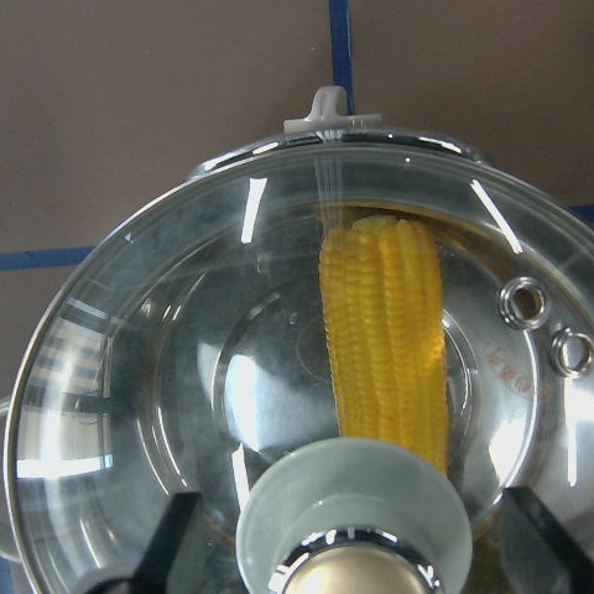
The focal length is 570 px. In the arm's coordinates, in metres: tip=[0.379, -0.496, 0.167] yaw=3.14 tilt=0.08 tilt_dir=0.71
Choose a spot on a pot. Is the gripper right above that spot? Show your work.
Pot: pixel (175, 374)
Spot straight below the gripper: (349, 508)
Offset right in the picture ≈ -0.080 m
Offset up in the picture ≈ 0.007 m
Picture right, in the arm's axes = (cos(yaw), sin(yaw)) = (cos(3.14), sin(3.14)) = (-1.000, 0.002)
Picture up, in the arm's axes = (-sin(yaw), cos(yaw)) = (-0.002, -1.000)
Move = offset right * picture right + offset up * picture up = -0.080 * (-1.000, 0.002) + 0.007 * (-0.002, -1.000) = (0.080, -0.007) m
Target = tip + move = (0.379, -0.496) + (0.080, -0.007) = (0.459, -0.503) m
Distance to move = sqrt(0.080^2 + (-0.007)^2) = 0.080 m
Lined up (within 0.02 m)? 0.080 >= 0.02, so no
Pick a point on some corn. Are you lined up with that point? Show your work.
Corn: pixel (379, 265)
Spot straight below the gripper: (349, 508)
Offset right in the picture ≈ 0.013 m
Offset up in the picture ≈ 0.061 m
Picture right, in the arm's axes = (cos(yaw), sin(yaw)) = (cos(3.14), sin(3.14)) = (-1.000, 0.002)
Picture up, in the arm's axes = (-sin(yaw), cos(yaw)) = (-0.002, -1.000)
Move = offset right * picture right + offset up * picture up = 0.013 * (-1.000, 0.002) + 0.061 * (-0.002, -1.000) = (-0.013, -0.061) m
Target = tip + move = (0.379, -0.496) + (-0.013, -0.061) = (0.366, -0.557) m
Distance to move = sqrt((-0.013)^2 + (-0.061)^2) = 0.062 m
Lined up (within 0.02 m)? 0.062 >= 0.02, so no
